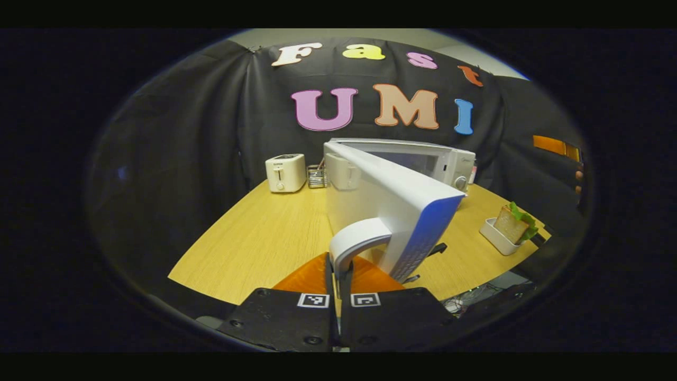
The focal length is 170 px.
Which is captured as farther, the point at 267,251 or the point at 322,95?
the point at 322,95

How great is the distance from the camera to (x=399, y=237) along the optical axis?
0.097 meters

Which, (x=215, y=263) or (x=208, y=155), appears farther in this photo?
(x=208, y=155)

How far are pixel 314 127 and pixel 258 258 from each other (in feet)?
2.194

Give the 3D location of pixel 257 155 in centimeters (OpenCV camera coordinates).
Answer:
(-41.9, -22.5, 76.5)

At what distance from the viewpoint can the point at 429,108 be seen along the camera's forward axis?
664 millimetres

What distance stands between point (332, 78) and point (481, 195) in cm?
91.8

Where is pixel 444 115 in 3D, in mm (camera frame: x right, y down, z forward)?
(548, -475, 667)

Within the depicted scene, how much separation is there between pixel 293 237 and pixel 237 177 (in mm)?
611

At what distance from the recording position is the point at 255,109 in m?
0.658

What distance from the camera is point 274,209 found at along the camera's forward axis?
1.592 ft

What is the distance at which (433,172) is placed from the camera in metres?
0.430

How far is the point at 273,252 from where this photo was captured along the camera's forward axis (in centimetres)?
30.7

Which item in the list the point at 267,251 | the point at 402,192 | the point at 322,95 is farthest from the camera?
the point at 322,95

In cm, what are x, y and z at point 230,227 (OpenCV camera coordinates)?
(-29.4, 9.9, 37.8)

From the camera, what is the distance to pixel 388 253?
0.110 metres

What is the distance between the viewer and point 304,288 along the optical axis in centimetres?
8.7

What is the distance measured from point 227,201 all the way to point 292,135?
0.490 meters

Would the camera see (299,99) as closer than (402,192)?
No

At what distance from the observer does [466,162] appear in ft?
1.182

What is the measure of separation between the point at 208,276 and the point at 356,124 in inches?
32.21

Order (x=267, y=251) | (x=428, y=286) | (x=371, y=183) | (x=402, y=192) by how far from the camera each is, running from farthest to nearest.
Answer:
1. (x=267, y=251)
2. (x=428, y=286)
3. (x=371, y=183)
4. (x=402, y=192)

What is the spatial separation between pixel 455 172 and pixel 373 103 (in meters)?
0.530
